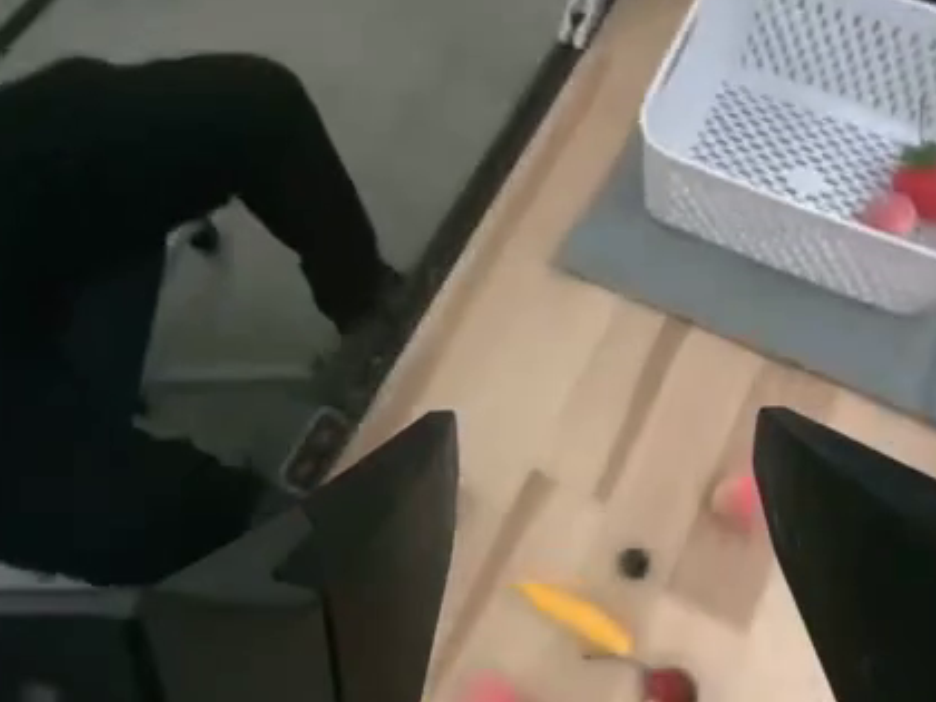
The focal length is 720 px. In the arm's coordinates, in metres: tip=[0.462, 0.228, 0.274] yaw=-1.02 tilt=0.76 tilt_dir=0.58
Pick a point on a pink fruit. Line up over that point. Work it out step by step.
Pink fruit: pixel (890, 206)
Going straight down, the gripper lands at: (575, 562)
Offset right in the image ~ 0.181 m
Offset up in the image ~ 0.190 m
Image right, in the arm's axes = (cos(yaw), sin(yaw)) = (cos(-1.02), sin(-1.02)) = (0.523, -0.852)
Image up, in the arm's axes = (-sin(yaw), cos(yaw)) = (0.852, 0.523)
Move = offset right * image right + offset up * image up = 0.181 * (0.523, -0.852) + 0.190 * (0.852, 0.523) = (0.257, -0.055) m
New position = tip + move = (0.462, 0.228) + (0.257, -0.055) = (0.719, 0.173) m
Length of the move = sqrt(0.257**2 + (-0.055)**2) = 0.263 m
Lined up before moving (within 0.02 m)? 0.263 >= 0.02, so no
